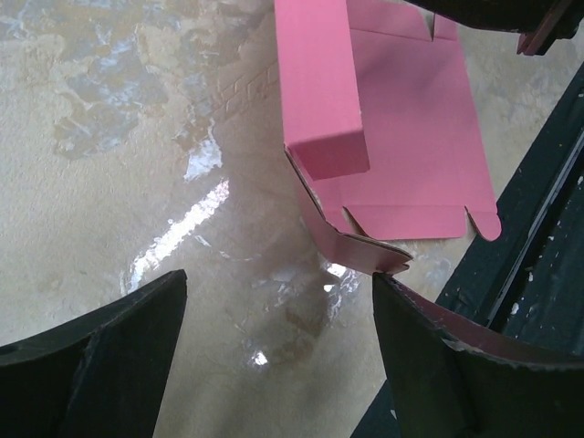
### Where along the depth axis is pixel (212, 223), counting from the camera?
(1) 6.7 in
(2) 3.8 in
1

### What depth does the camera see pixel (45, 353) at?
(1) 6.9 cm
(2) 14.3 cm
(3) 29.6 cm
1

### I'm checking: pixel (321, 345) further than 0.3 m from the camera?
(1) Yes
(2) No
2

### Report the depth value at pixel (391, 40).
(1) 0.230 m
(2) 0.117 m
1

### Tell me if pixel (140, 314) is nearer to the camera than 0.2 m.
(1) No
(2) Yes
2

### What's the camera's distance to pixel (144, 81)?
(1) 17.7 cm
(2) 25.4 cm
1

